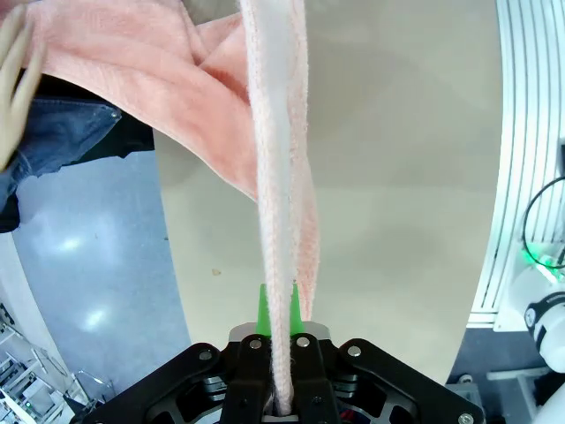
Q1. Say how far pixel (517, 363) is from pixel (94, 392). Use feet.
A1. 13.3 feet

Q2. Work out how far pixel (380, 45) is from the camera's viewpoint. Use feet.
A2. I'd estimate 1.3 feet.

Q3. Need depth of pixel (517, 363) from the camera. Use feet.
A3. Roughly 5.0 feet from the viewpoint.

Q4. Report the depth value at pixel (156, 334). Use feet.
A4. The camera is 6.9 feet from pixel (156, 334).

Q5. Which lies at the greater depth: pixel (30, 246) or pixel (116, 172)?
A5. Pixel (30, 246) is the farther one.

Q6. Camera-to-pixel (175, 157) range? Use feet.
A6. Around 1.8 feet.

